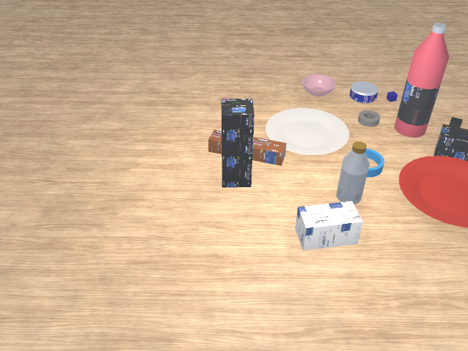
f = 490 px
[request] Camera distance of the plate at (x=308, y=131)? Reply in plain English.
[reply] The plate at (x=308, y=131) is at a depth of 4.6 ft.
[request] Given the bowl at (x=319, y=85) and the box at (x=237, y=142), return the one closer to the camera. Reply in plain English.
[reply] Between the bowl at (x=319, y=85) and the box at (x=237, y=142), the one that comes first in depth is the box.
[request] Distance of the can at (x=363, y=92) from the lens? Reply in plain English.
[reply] The camera depth at the can at (x=363, y=92) is 4.9 ft.
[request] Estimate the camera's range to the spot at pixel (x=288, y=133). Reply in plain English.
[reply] The estimated depth of the spot at pixel (x=288, y=133) from the camera is 4.5 ft.
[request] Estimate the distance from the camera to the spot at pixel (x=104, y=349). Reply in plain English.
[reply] From where the picture was taken, the spot at pixel (x=104, y=349) is about 2.8 ft away.
